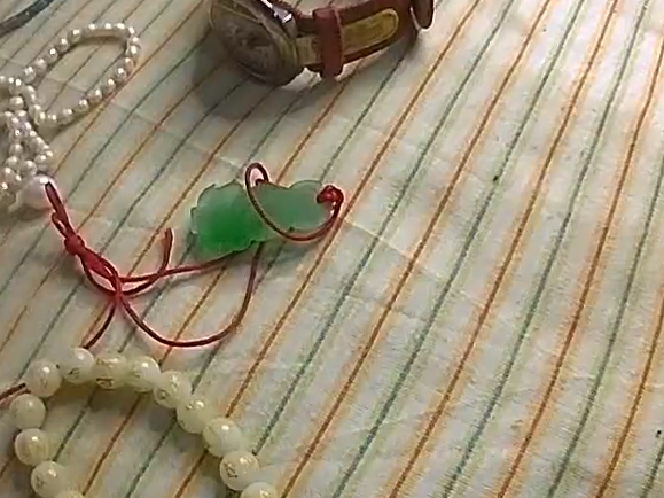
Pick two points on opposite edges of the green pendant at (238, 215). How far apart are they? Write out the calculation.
Real size ≈ 2.9 cm
Opposite edges: (191, 228), (316, 195)
Size in pixels = √((316 − 191)² + (228 − 195)²) = 129 px
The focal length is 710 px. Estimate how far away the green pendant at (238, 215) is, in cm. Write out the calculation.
Distance = focal length × real size / size in pixels = 710 × 2.9 / 129 = 16.0 cm
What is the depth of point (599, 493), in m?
0.127
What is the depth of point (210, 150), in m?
0.169
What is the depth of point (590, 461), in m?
0.129
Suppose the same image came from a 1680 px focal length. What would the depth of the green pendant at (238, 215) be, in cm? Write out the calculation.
Distance = focal length × real size / size in pixels = 1680 × 2.9 / 129 = 37.8 cm
